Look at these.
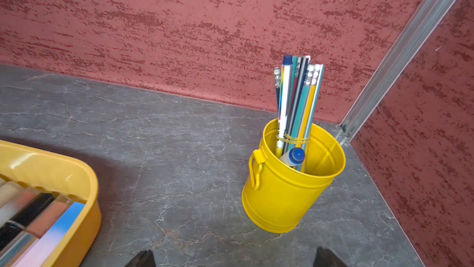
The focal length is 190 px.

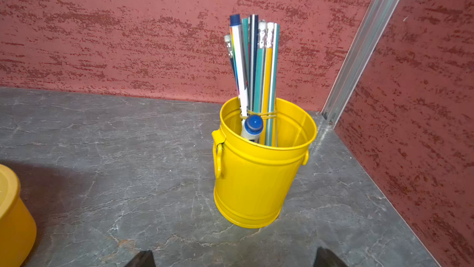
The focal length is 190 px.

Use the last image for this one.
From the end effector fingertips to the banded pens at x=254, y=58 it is 6.1 in.
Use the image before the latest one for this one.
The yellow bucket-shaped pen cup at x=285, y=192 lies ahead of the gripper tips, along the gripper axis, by 4.1 in.
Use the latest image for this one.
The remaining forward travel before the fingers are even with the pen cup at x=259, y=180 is 3.4 in.
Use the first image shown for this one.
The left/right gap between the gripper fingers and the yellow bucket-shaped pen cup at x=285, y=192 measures 2.2 in to the right.
